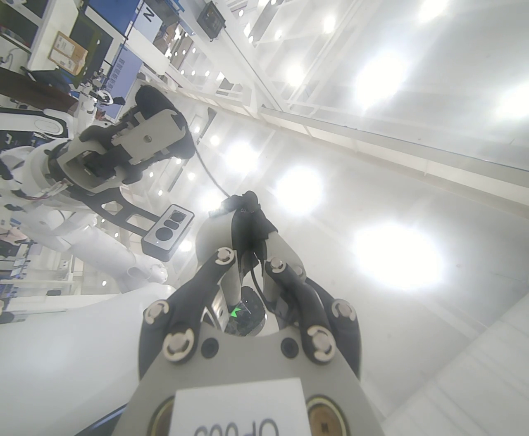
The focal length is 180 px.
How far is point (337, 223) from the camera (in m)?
2.62
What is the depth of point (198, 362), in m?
0.06
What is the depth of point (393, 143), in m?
1.91
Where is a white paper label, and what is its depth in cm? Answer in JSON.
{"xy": [270, 408], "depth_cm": 4.9}
